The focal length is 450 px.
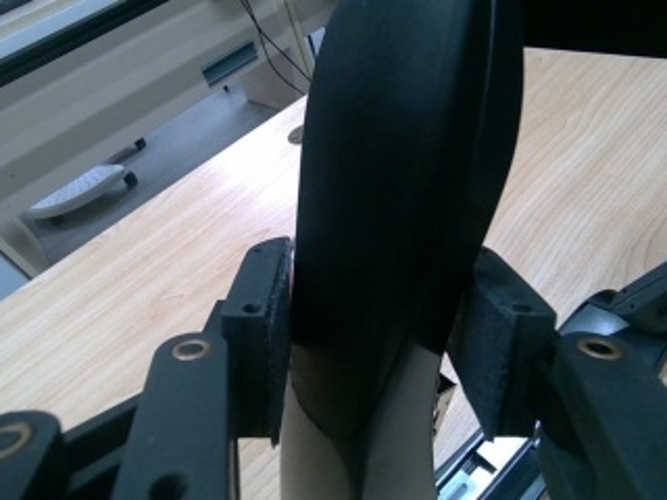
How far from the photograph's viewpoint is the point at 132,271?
444mm

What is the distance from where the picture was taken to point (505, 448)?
0.22 meters

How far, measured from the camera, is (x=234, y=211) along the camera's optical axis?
1.537 ft

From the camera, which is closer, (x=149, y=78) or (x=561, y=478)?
(x=561, y=478)

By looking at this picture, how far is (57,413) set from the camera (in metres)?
0.34

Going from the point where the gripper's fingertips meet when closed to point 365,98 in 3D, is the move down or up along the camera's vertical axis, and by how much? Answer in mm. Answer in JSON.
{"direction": "up", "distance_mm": 32}

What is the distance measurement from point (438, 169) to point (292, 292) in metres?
0.04

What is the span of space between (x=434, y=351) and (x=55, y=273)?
504mm

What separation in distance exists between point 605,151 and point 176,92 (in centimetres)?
141.0

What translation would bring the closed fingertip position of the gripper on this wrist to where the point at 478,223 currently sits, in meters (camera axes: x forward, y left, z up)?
(-0.033, -0.020, 0.012)

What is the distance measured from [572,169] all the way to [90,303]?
447 millimetres

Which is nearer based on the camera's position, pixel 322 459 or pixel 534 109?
pixel 322 459

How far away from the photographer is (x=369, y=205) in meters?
0.08

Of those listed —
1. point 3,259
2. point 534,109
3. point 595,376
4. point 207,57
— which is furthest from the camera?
point 207,57

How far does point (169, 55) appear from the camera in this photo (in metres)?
1.42

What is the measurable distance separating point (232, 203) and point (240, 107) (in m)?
1.79

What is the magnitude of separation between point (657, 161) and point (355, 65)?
14.71 inches

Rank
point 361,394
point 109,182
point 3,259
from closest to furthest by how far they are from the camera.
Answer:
point 361,394
point 3,259
point 109,182

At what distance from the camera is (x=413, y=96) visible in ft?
0.23

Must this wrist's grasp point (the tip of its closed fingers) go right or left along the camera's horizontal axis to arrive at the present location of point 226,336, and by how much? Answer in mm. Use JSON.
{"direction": "left", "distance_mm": 24}

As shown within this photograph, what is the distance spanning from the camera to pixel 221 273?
40.3cm

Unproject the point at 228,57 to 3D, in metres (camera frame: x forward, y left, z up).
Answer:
(1.550, 0.366, 0.668)

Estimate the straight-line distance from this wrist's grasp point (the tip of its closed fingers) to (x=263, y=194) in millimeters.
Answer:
376

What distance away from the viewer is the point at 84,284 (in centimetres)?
45.1

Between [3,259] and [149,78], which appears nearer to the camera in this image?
[3,259]

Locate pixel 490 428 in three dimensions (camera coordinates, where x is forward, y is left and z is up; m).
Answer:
(0.080, -0.028, -0.031)

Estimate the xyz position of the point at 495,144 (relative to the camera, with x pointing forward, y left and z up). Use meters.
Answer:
(0.076, -0.027, 0.017)
